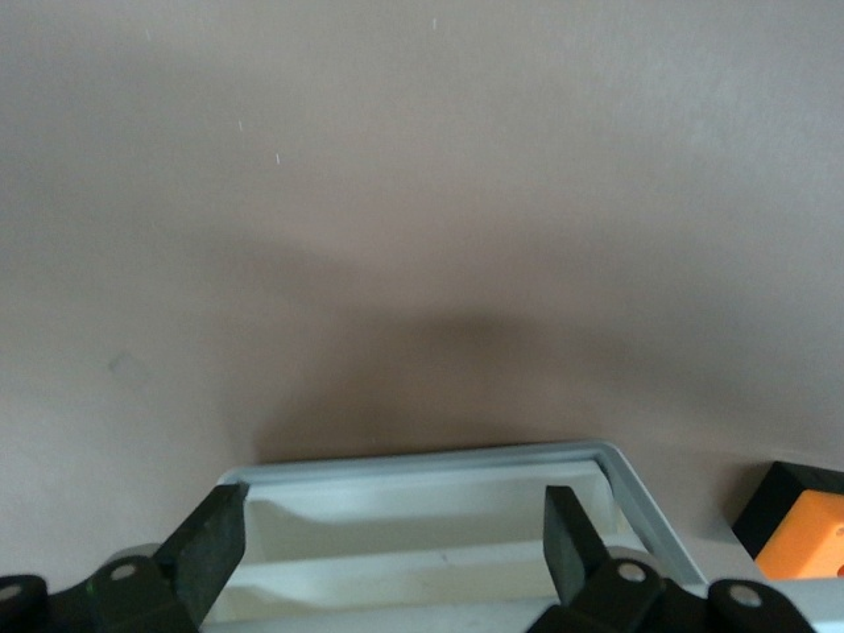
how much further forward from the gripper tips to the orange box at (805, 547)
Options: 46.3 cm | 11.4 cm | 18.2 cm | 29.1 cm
18.2 cm
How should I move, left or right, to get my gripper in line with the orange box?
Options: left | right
right
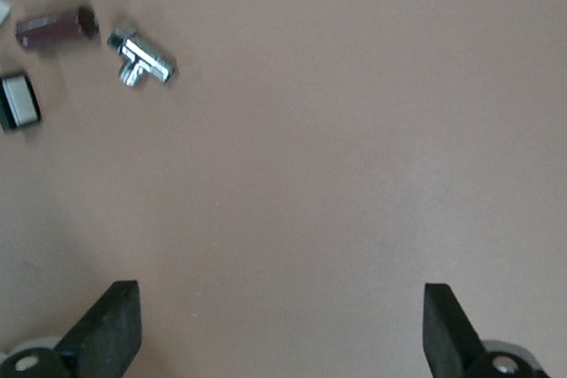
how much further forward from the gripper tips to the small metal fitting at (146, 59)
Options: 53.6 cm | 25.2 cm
25.2 cm
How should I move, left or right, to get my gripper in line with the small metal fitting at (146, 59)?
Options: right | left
left
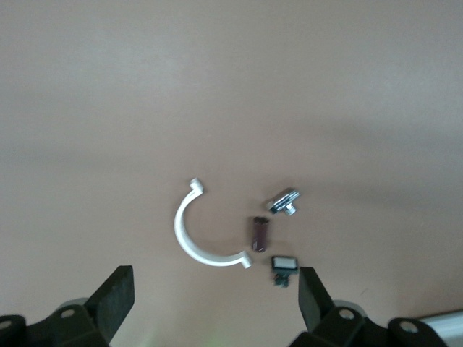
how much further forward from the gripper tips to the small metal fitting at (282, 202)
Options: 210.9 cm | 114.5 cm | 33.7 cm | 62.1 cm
33.7 cm
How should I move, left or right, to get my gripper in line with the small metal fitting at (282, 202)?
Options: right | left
right
